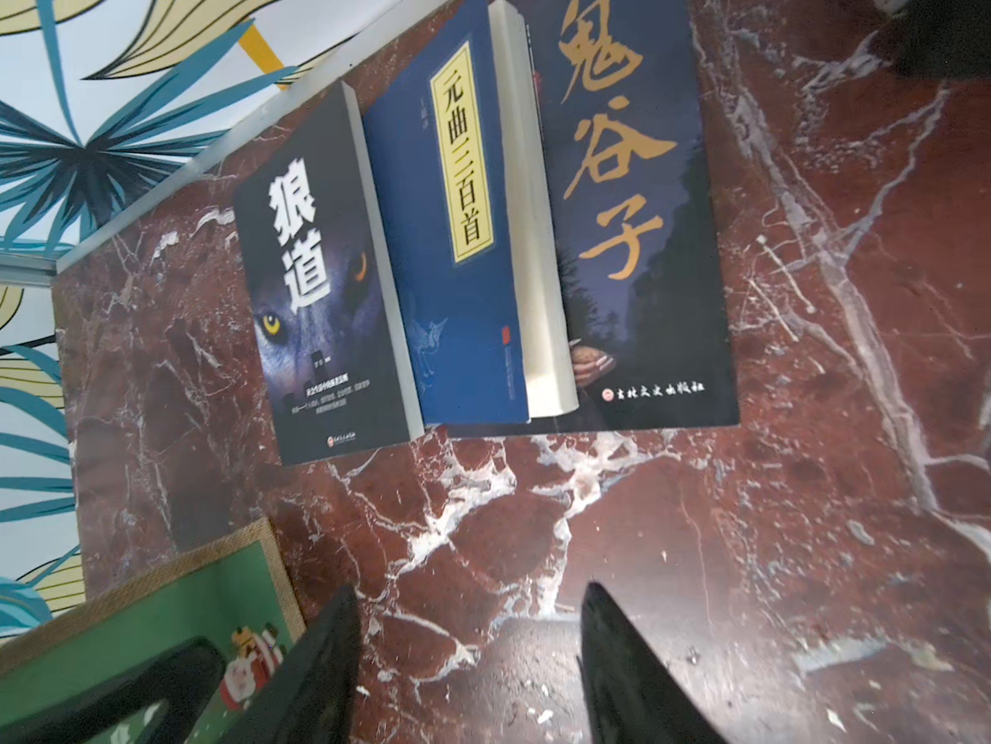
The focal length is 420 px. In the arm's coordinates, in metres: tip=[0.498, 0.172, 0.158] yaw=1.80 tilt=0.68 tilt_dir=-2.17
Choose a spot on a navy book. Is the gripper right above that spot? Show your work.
Navy book: at (433, 130)
Where the gripper would land: (596, 475)
Error right in the image ≈ -0.075 m
Error up in the image ≈ 0.167 m
Image right, in the arm's axes = (cos(yaw), sin(yaw)) = (cos(1.80), sin(1.80)) = (-0.227, 0.974)
Image up, in the arm's axes = (-sin(yaw), cos(yaw)) = (-0.974, -0.227)
Move = error right * image right + error up * image up = -0.075 * (-0.227, 0.974) + 0.167 * (-0.974, -0.227) = (-0.146, -0.111) m
Target = tip + move = (0.498, 0.172) + (-0.146, -0.111) = (0.352, 0.061) m
Length of the move = sqrt((-0.146)^2 + (-0.111)^2) = 0.183 m
Lined up (within 0.02 m)? 0.183 >= 0.02, so no
